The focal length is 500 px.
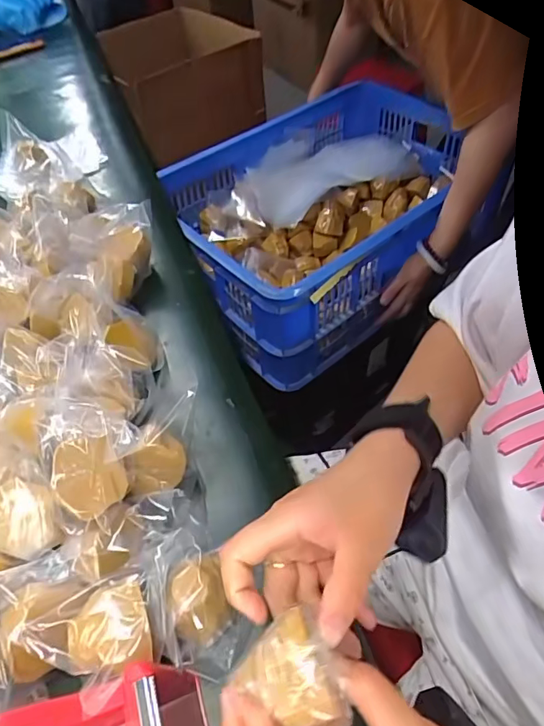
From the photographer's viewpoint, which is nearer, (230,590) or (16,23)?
(230,590)

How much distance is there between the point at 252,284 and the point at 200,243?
12.2 centimetres

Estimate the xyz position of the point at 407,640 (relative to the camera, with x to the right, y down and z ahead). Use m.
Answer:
(0.140, 0.287, 0.513)

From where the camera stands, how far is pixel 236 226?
923 millimetres

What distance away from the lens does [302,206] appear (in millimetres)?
902

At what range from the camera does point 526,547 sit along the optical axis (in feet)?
0.976

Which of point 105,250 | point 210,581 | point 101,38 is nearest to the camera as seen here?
point 210,581

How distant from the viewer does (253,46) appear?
4.048ft

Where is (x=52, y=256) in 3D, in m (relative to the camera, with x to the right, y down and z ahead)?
(-0.231, -0.112, 0.521)

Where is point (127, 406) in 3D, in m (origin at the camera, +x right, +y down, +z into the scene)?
(-0.123, 0.037, 0.424)

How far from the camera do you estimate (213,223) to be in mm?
931

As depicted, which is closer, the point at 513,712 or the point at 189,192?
the point at 513,712

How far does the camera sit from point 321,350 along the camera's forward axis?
819 millimetres

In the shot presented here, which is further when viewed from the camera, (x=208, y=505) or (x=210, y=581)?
(x=208, y=505)

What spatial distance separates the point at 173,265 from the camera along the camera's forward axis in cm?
58.4

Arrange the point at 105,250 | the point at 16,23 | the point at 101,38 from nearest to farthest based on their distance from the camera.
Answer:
the point at 105,250
the point at 16,23
the point at 101,38

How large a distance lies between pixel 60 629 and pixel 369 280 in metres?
0.618

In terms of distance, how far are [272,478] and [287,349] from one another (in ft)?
1.185

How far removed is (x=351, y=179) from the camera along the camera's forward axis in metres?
0.923

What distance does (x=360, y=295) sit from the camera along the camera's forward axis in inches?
30.81

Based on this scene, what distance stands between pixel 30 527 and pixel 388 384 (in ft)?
3.107

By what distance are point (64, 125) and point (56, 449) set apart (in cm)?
67.3

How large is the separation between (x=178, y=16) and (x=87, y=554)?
1516 mm
